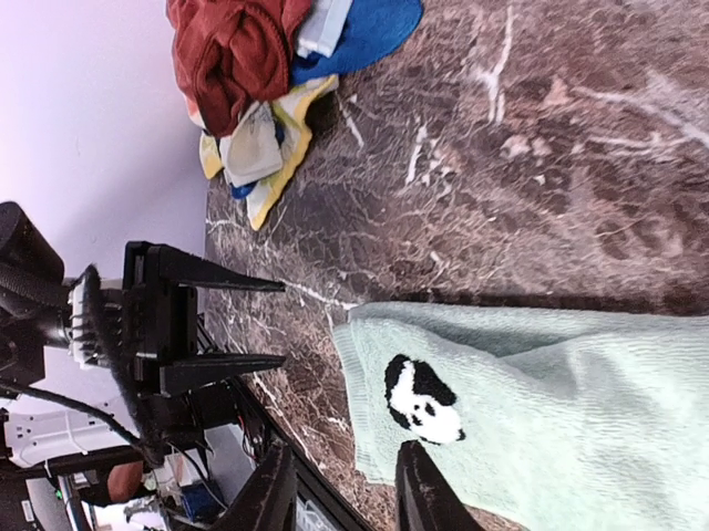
Query: If the robot turned its wrist camera as little as possible so that the pale mint-green towel at (x=567, y=417) just slipped out of view, would it turn left or right?
Result: left
Query: Which way, right or left, is the correct direction to pan the camera to centre the pale mint-green towel at (x=567, y=417)?
Result: right
